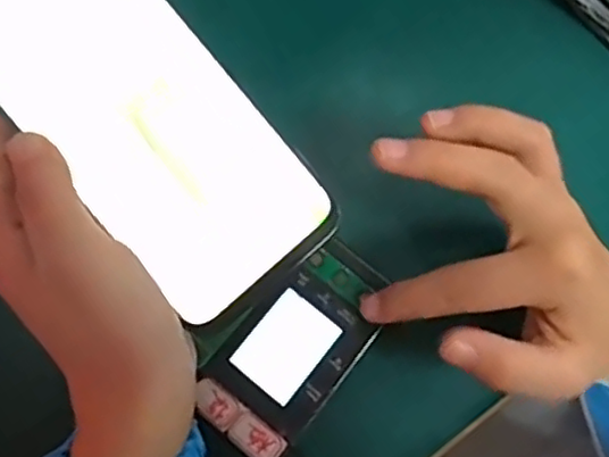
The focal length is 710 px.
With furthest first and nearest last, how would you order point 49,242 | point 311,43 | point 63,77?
point 311,43 > point 63,77 > point 49,242

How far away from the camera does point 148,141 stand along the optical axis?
10.37 inches

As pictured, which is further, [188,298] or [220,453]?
[220,453]

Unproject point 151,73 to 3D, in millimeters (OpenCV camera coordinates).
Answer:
(-58, -59, 266)

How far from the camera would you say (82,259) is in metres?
0.24

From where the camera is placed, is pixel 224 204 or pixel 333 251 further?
pixel 333 251

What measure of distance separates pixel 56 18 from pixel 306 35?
205mm

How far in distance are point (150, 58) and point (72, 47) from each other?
0.03m

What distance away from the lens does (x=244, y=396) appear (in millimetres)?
306

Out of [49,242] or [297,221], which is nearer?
[49,242]

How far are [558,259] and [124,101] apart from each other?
17.2 centimetres

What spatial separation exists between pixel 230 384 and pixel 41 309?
0.10 m

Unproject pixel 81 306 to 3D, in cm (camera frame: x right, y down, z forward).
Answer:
(-7.3, 2.5, 23.7)

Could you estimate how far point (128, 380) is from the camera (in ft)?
0.81

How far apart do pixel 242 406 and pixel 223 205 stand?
0.300ft

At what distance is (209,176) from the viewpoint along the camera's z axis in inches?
10.59

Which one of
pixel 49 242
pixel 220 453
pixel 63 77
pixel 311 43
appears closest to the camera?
pixel 49 242

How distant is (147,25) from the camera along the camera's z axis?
266 mm

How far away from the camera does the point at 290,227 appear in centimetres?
27.2

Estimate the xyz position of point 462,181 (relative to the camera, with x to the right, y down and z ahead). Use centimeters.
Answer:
(5.8, -1.7, 25.6)

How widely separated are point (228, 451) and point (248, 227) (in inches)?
3.88

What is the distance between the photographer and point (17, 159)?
249 mm

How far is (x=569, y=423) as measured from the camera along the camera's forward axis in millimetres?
511
